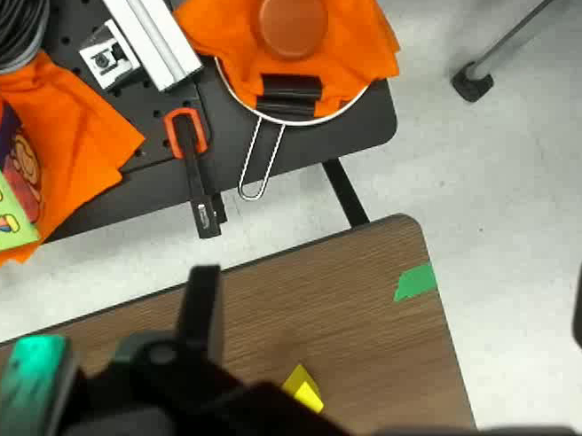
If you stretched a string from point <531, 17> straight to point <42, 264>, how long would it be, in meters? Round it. 1.0 meters
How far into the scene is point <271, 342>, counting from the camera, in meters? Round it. 0.6 meters
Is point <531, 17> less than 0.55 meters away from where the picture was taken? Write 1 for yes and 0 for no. 0
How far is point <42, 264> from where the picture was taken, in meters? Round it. 1.3 meters
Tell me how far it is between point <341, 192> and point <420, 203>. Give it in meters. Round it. 0.5 meters
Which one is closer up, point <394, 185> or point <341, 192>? point <341, 192>
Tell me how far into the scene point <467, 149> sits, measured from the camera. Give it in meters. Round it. 1.3 meters
